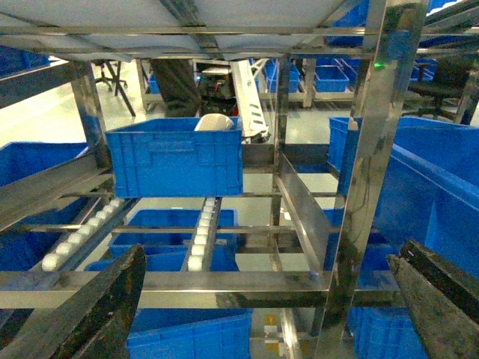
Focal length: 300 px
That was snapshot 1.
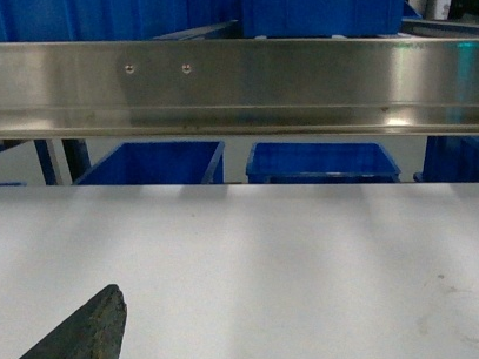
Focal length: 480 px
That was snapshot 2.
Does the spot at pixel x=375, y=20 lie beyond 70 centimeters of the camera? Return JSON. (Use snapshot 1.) {"estimate": false}
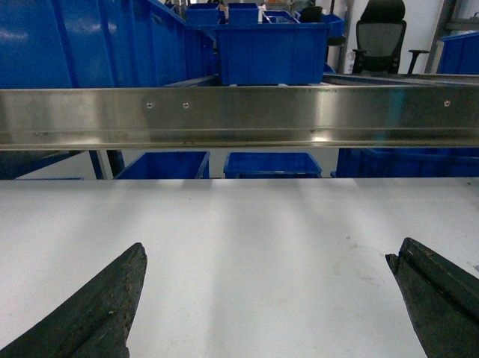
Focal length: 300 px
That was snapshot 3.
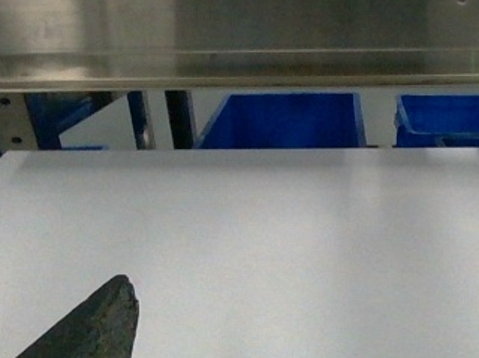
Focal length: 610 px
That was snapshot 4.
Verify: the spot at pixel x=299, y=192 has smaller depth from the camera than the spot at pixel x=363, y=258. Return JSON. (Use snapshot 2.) {"estimate": false}
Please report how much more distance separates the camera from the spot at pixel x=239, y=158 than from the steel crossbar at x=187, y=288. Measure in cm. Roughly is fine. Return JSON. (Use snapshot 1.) {"estimate_cm": 29}
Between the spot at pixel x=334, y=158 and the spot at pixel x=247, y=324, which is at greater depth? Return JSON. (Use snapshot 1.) {"estimate": "spot at pixel x=334, y=158"}
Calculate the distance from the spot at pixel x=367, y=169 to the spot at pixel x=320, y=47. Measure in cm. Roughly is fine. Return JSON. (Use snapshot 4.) {"estimate_cm": 12}
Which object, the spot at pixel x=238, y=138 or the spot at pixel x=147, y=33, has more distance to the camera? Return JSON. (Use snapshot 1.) {"estimate": "spot at pixel x=238, y=138"}
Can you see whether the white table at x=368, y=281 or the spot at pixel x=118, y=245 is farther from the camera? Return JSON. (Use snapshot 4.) {"estimate": "spot at pixel x=118, y=245"}
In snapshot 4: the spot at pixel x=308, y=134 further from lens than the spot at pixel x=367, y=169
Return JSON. {"estimate": true}
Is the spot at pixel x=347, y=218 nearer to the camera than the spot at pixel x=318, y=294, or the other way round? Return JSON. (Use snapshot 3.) {"estimate": "spot at pixel x=318, y=294"}
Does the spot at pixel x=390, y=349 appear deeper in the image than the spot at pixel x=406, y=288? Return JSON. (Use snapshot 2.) {"estimate": false}
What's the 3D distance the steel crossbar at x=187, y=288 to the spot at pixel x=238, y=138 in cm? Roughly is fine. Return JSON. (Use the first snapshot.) {"estimate_cm": 38}
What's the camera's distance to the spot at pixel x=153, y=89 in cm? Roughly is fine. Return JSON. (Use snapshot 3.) {"estimate_cm": 46}
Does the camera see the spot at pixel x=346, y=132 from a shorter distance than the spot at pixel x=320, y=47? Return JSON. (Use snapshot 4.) {"estimate": false}
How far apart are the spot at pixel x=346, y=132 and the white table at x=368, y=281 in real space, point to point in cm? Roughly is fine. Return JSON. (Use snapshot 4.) {"estimate_cm": 109}
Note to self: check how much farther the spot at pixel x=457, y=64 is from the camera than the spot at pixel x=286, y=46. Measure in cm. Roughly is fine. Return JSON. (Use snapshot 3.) {"estimate_cm": 27}
